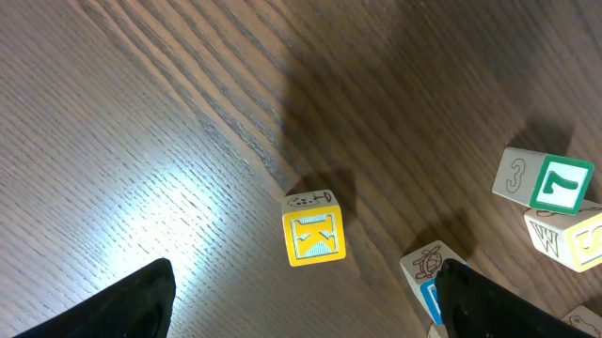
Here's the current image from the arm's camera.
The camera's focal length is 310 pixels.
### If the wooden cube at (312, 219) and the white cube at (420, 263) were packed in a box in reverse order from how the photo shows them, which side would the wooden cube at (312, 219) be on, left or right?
Right

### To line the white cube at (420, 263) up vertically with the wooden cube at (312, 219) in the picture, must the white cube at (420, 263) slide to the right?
No

